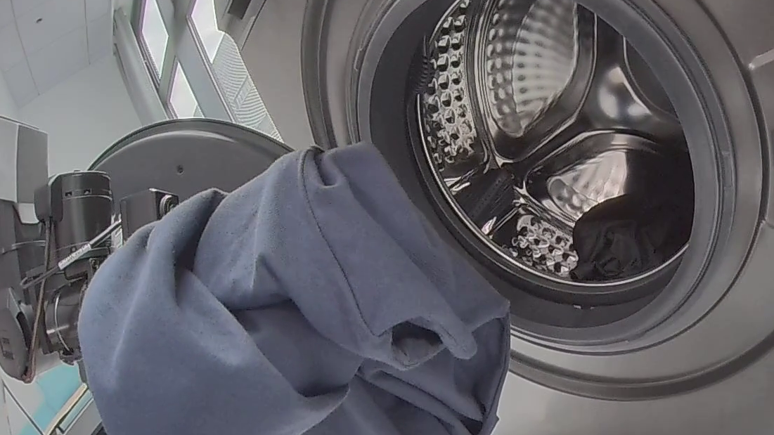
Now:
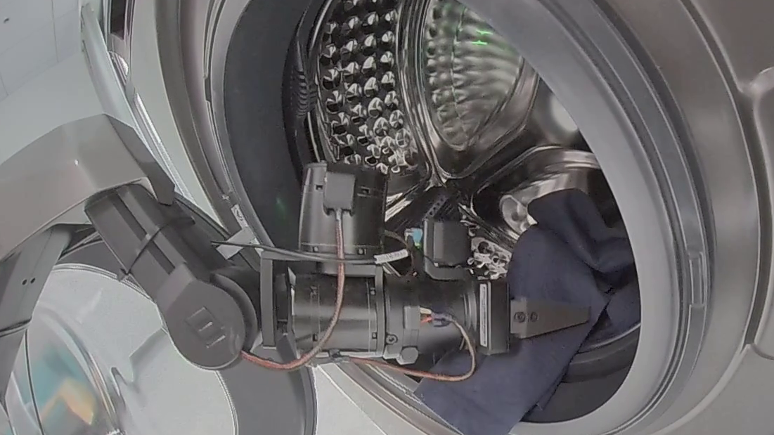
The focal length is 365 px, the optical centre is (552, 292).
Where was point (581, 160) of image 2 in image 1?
[626, 142]
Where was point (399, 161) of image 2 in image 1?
[463, 145]
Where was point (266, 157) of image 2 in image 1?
[387, 121]
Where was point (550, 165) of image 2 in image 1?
[599, 147]
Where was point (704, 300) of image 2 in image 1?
[732, 187]
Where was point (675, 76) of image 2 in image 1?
[712, 61]
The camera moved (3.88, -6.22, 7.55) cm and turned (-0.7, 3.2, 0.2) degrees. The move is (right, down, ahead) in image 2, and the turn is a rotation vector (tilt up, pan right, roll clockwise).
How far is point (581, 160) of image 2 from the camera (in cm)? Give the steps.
Match in image 1: (626, 142)
Lens distortion: too large to triangulate
Depth by eye ≈ 40.3 cm
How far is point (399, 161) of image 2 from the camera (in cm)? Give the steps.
Match in image 1: (463, 145)
Lens distortion: too large to triangulate
Depth by eye ≈ 48.3 cm
